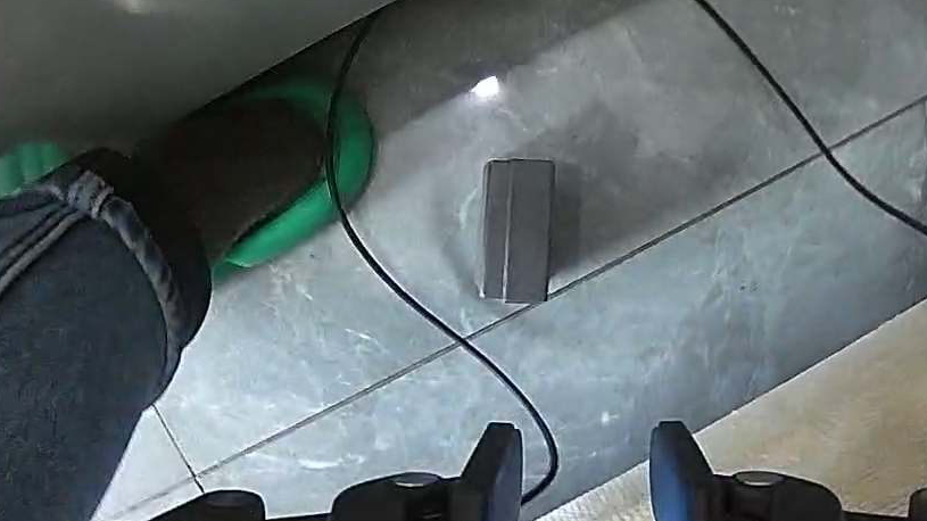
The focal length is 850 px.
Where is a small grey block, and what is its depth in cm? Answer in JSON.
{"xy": [515, 229], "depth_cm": 49.0}
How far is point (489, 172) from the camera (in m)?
0.489
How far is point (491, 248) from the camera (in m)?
0.490
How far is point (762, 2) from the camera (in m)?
0.527
